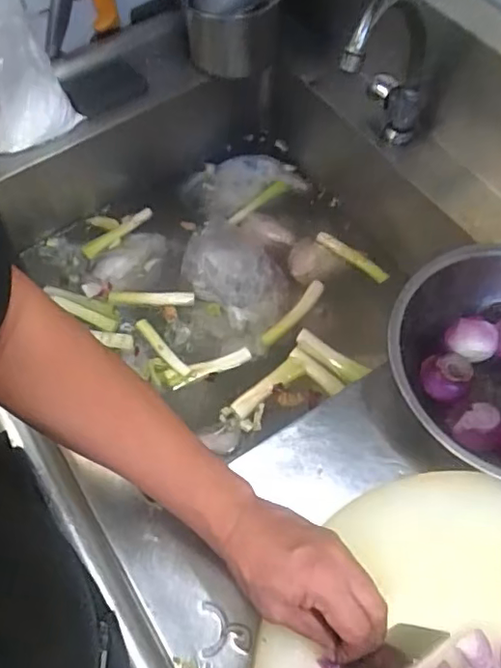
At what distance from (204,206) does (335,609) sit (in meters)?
0.706

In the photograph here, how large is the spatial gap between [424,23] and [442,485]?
0.467 m

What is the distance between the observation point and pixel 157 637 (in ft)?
1.719

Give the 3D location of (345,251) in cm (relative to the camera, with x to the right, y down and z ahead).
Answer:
(14.3, -12.8, 90.0)

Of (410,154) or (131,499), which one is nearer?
(131,499)

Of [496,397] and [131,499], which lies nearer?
[131,499]

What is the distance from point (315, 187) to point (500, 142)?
0.317 meters

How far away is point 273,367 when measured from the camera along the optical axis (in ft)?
2.656

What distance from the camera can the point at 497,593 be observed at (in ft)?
1.588

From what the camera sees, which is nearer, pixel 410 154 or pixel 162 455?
pixel 162 455

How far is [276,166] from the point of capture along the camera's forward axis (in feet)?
3.141

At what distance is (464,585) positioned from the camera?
1.588 feet

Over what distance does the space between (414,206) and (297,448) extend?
419 mm

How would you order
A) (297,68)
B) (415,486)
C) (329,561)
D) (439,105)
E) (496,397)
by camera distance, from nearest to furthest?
(329,561) < (415,486) < (496,397) < (439,105) < (297,68)

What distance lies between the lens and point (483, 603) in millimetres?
480

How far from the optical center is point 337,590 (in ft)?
1.331

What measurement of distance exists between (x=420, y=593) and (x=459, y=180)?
1.741 feet

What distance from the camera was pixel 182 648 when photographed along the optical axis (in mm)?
526

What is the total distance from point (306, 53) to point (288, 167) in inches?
6.93

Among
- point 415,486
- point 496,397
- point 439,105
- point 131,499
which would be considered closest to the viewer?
point 415,486

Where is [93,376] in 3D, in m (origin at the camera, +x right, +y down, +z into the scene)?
(-0.109, 0.029, 0.388)

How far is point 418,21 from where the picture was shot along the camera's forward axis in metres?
0.614

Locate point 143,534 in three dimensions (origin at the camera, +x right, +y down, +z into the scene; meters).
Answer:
(-0.108, 0.200, 0.568)
